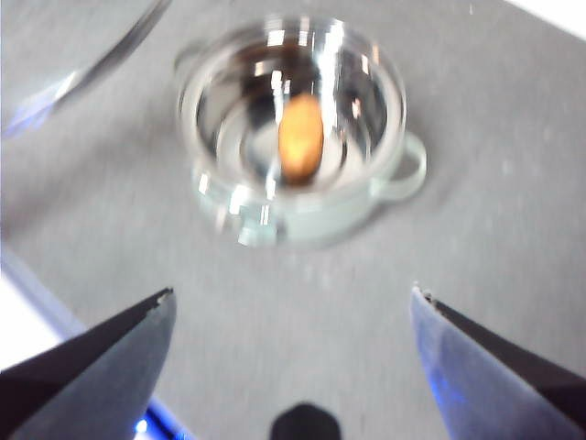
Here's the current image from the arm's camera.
From the viewpoint of this photo, the potato at column 300, row 138 is 17.7 in away.
The image puts the point at column 416, row 146 at a depth of 16.7 in.
The camera sees the point at column 284, row 329 at a depth of 18.6 in.
The distance between the lens and the point at column 428, row 274 is 19.5 in.
Between the point at column 396, row 138 and the point at column 54, row 226, the object deeper in the scene is the point at column 54, row 226.
A string stretched from the potato at column 300, row 138 to the point at column 396, row 138 would measure 4.1 in.
Relative to the camera, the point at column 302, row 102 sits at a depth of 18.6 in.
